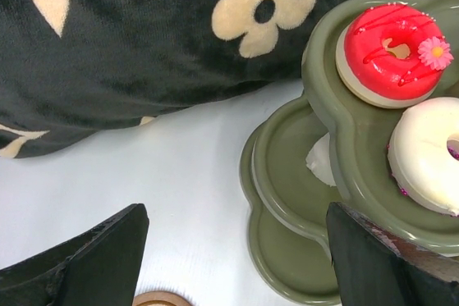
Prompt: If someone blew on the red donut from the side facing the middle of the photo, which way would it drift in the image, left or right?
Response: Right

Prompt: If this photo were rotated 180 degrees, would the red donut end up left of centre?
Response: Yes

